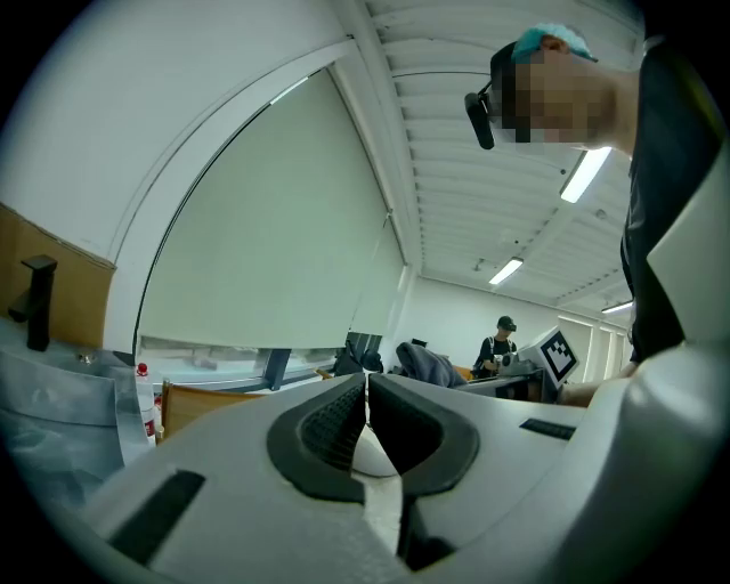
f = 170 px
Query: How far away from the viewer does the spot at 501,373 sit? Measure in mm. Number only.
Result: 225
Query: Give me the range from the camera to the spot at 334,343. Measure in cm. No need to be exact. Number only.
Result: 169
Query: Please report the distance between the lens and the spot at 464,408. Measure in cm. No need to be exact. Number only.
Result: 6
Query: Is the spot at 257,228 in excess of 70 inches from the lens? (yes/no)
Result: no
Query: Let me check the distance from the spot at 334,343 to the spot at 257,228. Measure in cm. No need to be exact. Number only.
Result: 130
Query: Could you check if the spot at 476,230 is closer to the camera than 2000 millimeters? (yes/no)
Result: no
